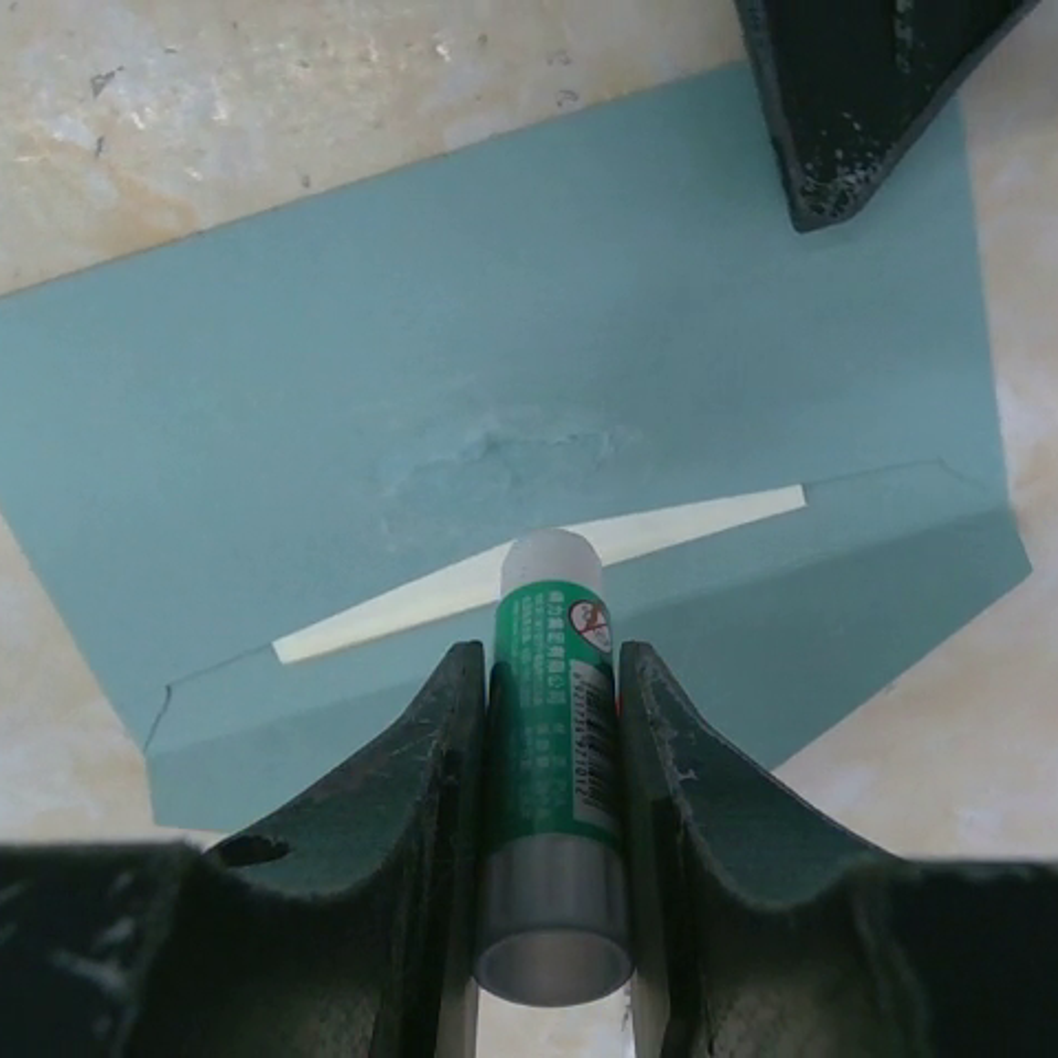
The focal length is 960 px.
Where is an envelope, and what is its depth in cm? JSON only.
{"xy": [534, 336], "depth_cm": 20.3}
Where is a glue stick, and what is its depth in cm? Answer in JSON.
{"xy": [554, 902], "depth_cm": 10.7}
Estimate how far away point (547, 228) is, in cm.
19.4
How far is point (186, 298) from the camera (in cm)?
19.5
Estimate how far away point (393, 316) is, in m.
0.199
